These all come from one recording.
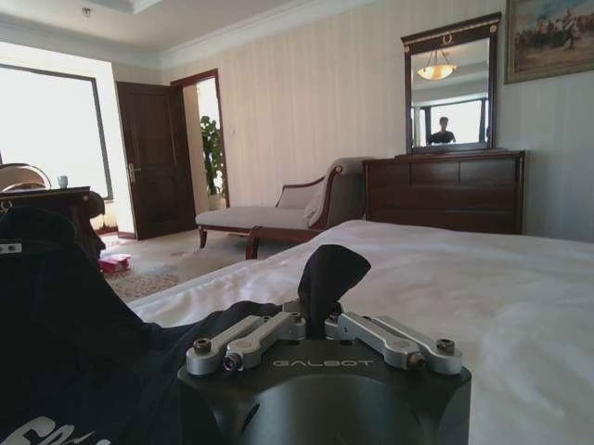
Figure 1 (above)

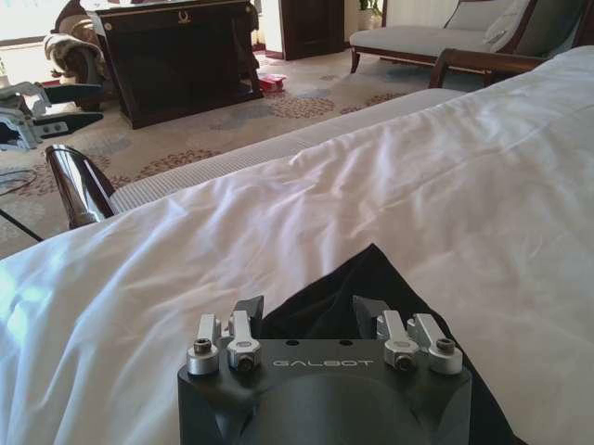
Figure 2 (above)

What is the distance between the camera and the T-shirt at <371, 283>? Approximately 1.1 feet.
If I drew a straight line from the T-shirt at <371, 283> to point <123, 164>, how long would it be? Estimated: 7.7 feet.
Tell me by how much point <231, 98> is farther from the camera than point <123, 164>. It's 2.8 feet farther away.
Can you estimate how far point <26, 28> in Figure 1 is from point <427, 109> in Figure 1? About 13.6 feet.
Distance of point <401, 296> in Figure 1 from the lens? Depth: 2.4 feet.
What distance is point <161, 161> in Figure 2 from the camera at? Roughly 7.6 feet from the viewpoint.
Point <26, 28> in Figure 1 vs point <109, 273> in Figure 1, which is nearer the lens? Point <109, 273> in Figure 1 sits closer.
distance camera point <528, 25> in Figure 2 Roughly 7.8 feet.
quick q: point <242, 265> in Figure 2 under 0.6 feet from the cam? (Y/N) N
